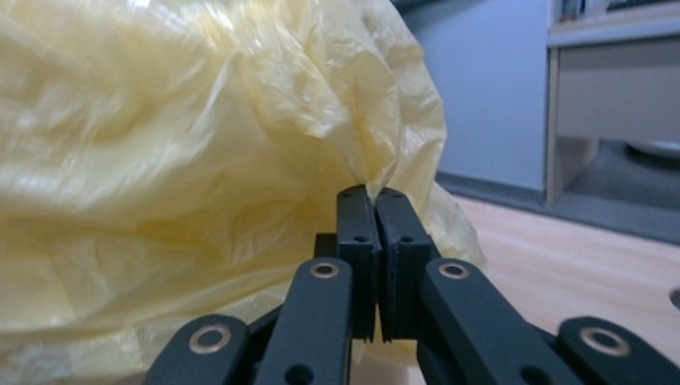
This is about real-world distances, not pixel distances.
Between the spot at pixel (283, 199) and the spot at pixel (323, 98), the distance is 4.6 centimeters.
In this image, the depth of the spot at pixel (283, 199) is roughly 13.9 centimeters.
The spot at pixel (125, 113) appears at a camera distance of 12.4 centimeters.
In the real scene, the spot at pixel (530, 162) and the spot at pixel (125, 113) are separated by 166.4 centimeters, point to point.
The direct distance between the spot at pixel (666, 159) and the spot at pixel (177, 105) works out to 220.3 centimeters.
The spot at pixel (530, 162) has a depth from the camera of 151.4 centimeters.
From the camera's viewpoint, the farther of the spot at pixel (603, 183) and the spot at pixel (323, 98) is the spot at pixel (603, 183).
